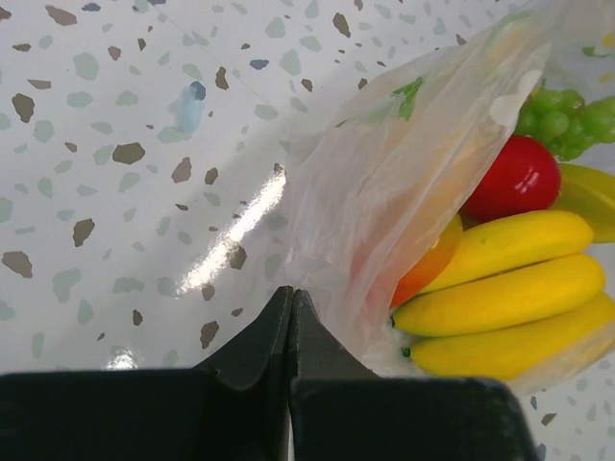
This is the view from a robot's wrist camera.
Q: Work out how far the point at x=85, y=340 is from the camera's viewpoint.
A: approximately 23.5 centimetres
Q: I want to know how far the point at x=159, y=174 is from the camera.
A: approximately 26.7 centimetres
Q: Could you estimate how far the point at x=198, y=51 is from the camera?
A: approximately 29.2 centimetres
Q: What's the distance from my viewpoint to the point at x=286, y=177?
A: approximately 29.6 centimetres
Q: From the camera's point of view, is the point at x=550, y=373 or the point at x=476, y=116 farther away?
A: the point at x=550, y=373
